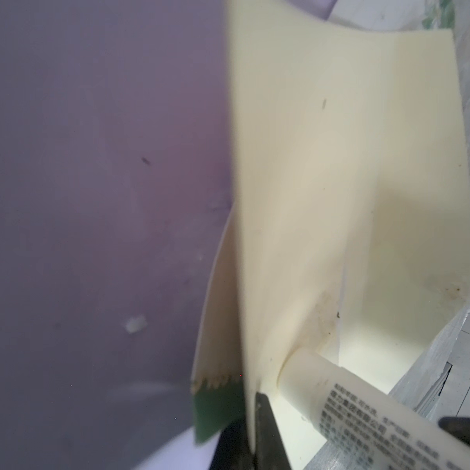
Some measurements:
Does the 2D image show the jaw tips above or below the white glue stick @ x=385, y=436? The jaw tips appear above the white glue stick @ x=385, y=436 in the 2D image.
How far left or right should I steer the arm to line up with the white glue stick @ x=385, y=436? Something like 4.6 centimeters right.
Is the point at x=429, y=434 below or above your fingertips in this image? The point at x=429, y=434 appears below the fingertips in the image.
